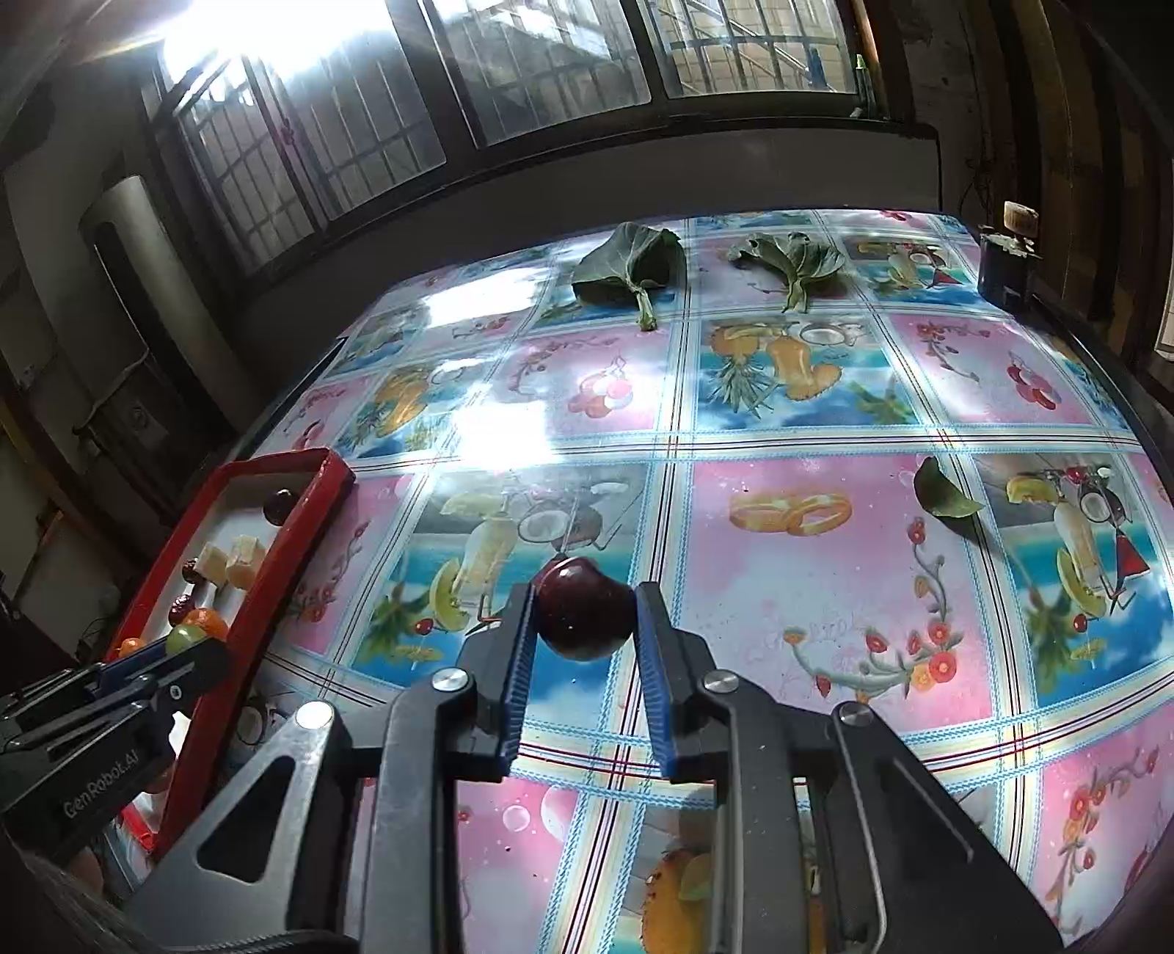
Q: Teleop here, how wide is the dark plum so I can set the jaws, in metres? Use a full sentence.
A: The real-world width of the dark plum is close to 0.029 meters.
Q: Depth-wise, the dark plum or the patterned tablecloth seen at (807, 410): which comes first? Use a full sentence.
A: When the dark plum and the patterned tablecloth are compared by distance to the camera, the closer is the dark plum.
